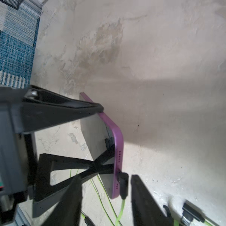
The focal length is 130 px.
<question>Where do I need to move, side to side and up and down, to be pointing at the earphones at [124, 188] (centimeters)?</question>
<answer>1.4 right and 1.5 down</answer>
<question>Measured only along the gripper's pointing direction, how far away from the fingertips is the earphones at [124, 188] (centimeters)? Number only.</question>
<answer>0.7</answer>
